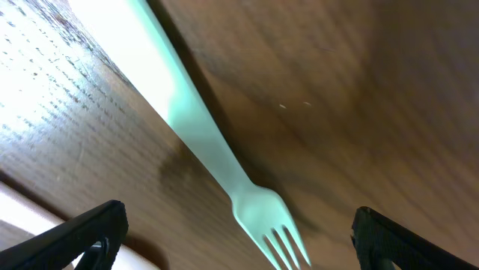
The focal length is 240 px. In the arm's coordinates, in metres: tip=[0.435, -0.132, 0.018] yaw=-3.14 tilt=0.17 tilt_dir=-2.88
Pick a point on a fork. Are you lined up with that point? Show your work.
Fork: pixel (125, 29)
Going straight down, the gripper lands at: (227, 183)
Gap right in the picture ≈ -0.037 m
Gap up in the picture ≈ 0.070 m
Picture right, in the arm's axes = (cos(yaw), sin(yaw)) = (cos(-3.14), sin(-3.14)) = (-1.000, -0.002)
Picture up, in the arm's axes = (-sin(yaw), cos(yaw)) = (0.002, -1.000)
Move = gap right × picture right + gap up × picture up = -0.037 × (-1.000, -0.002) + 0.070 × (0.002, -1.000) = (0.037, -0.070) m
New position = tip + move = (0.435, -0.132) + (0.037, -0.070) = (0.472, -0.202) m
Distance to move = √(0.037² + (-0.070)²) = 0.079 m
Lined up (within 0.02 m)? 0.079 ≥ 0.02, so no
